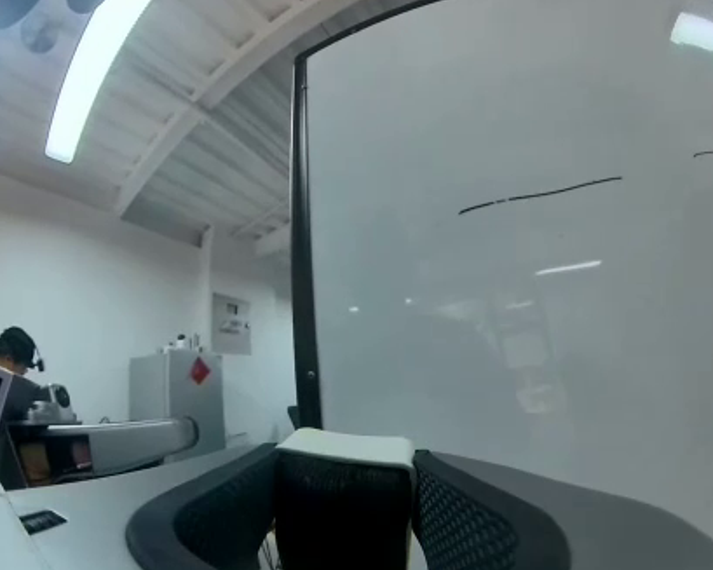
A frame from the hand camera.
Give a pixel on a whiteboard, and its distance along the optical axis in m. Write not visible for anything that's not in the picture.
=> (574, 304), 0.15 meters
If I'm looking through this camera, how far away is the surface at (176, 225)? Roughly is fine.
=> Roughly 2.77 meters.
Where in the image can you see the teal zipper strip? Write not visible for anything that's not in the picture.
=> not visible
